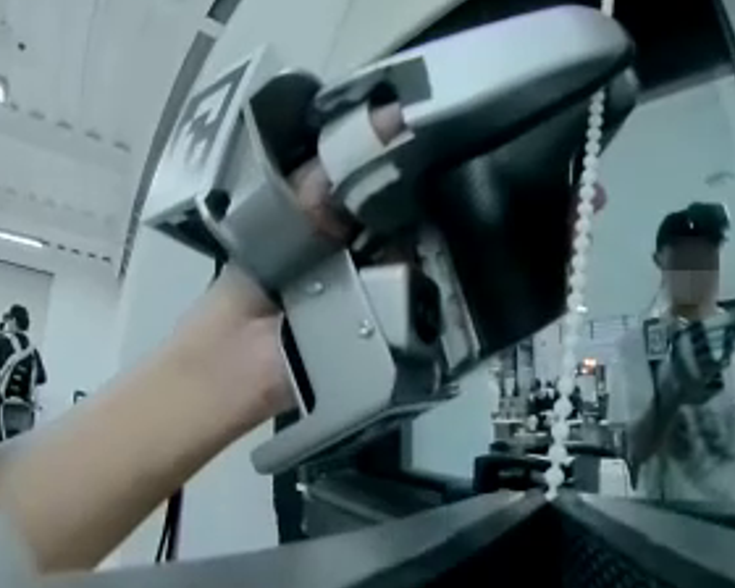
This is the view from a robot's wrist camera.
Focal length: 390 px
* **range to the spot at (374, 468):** 69.9 centimetres
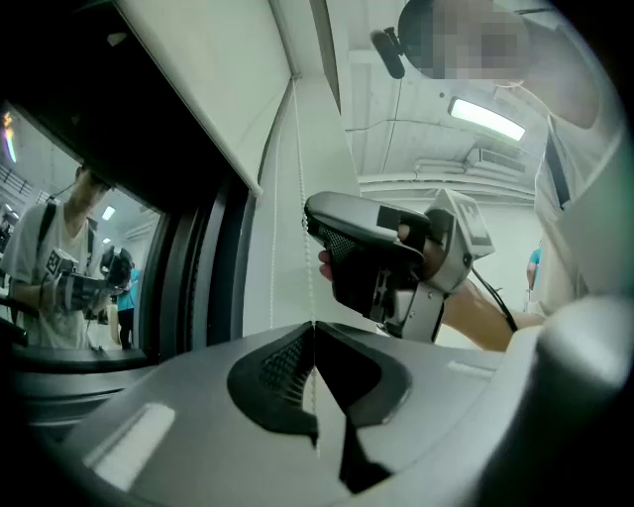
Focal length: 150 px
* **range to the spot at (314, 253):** 25.7 centimetres
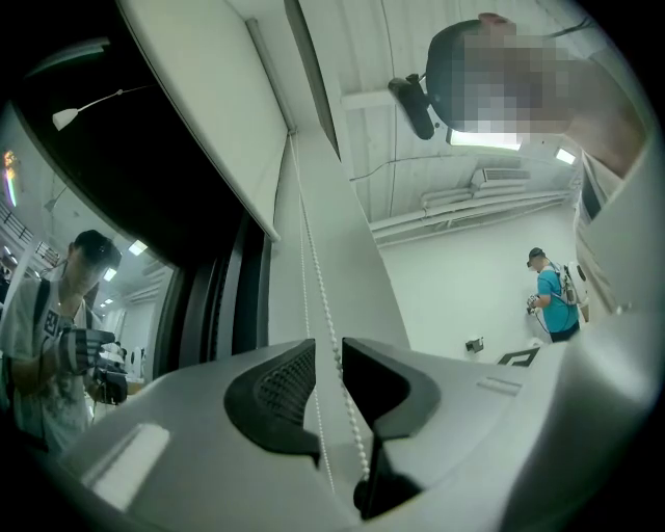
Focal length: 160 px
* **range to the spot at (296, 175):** 51.4 centimetres
